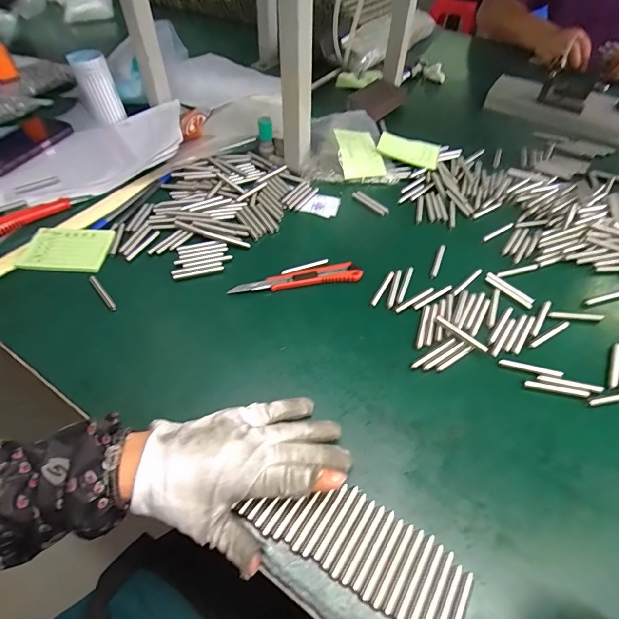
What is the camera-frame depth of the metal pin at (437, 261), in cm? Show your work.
Edge pixels: (443, 244), (432, 278)
True size across the line of sight ~ 4.5 cm
Size in the image = sqrt((443 - 432)**2 + (278 - 244)**2) = 36 px
Focal length ~ 380 px
Distance = focal length * true size / size in the image = 380 * 4.5 / 36 = 47.5 cm
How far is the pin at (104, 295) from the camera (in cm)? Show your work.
Edge pixels: (90, 275), (115, 311)
True size across the line of sight ~ 4.9 cm
Size in the image = sqrt((115 - 90)**2 + (311 - 275)**2) = 44 px
Distance = focal length * true size / size in the image = 380 * 4.9 / 44 = 42.3 cm
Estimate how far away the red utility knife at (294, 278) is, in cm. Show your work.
Edge pixels: (230, 289), (363, 273)
True size across the line of sight ~ 15.5 cm
Size in the image = sqrt((363 - 230)**2 + (289 - 273)**2) = 134 px
Distance = focal length * true size / size in the image = 380 * 15.5 / 134 = 44.0 cm
